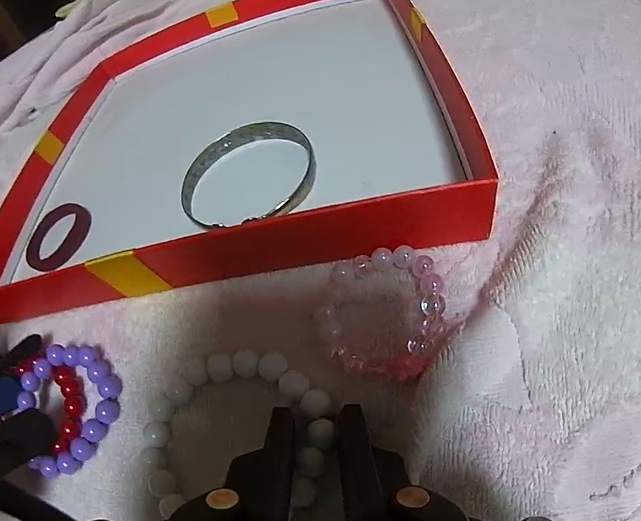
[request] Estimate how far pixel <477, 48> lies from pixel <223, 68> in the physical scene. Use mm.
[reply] That's roughly 171 millimetres.
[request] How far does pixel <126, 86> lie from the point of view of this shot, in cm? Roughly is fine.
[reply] Around 32 centimetres.
